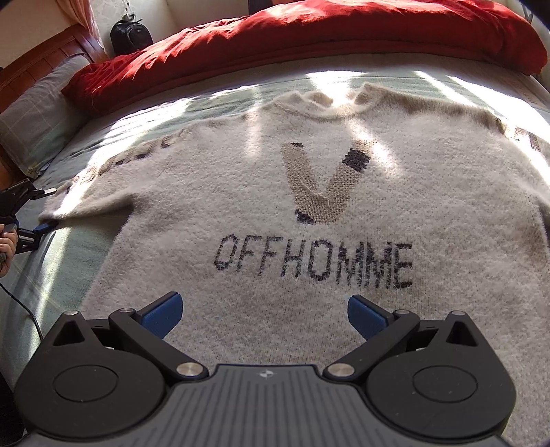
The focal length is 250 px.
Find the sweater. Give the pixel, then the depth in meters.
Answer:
(309, 213), 0.211 meters

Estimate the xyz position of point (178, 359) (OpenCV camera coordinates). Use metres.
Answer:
(-0.024, 0.034, 0.062)

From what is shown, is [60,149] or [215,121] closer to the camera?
[215,121]

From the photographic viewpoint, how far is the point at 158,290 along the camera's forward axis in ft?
0.67

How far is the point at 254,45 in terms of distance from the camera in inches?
20.52

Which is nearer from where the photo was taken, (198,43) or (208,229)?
(208,229)

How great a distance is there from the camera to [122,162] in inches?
15.42

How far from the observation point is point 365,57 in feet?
1.46

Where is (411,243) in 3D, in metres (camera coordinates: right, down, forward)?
(0.107, 0.005, 0.167)

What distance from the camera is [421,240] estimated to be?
6.54 inches

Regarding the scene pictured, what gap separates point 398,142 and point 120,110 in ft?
2.88

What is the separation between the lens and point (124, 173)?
362mm

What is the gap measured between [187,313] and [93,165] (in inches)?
17.86

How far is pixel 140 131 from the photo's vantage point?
19.53 inches

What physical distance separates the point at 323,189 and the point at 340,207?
0.03 metres

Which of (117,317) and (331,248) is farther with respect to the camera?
(331,248)

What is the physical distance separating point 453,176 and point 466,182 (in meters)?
0.01

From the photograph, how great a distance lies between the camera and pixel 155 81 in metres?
0.65

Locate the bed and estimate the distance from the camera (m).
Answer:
(51,271), 0.292 m
